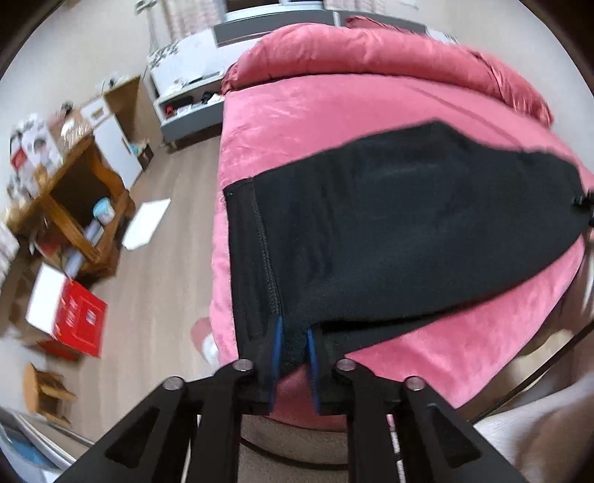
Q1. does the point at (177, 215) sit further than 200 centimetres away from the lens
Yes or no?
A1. no

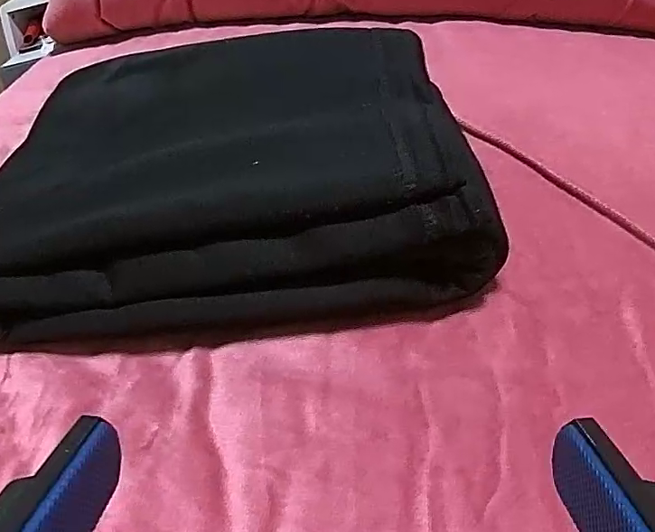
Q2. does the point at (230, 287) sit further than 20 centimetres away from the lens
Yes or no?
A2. yes

